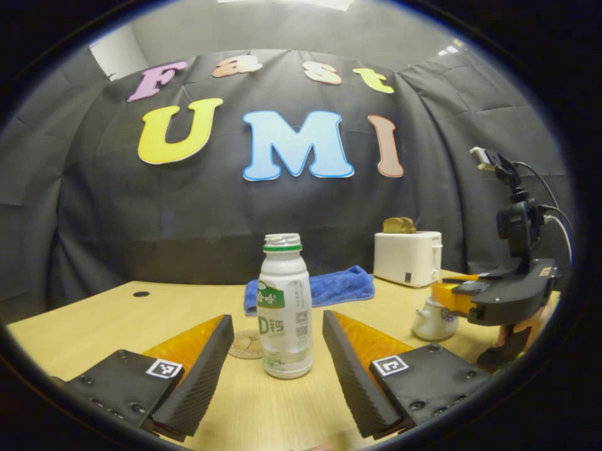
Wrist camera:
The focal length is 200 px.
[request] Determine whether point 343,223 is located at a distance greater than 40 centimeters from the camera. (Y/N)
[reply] Y.
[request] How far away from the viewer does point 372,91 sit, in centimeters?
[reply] 76.6 centimeters.
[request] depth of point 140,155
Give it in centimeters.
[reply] 55.7 centimeters.
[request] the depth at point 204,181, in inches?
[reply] 24.0 inches.
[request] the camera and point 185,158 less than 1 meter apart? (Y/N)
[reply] Y.
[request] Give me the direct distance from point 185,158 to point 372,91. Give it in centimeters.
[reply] 96.9 centimeters.
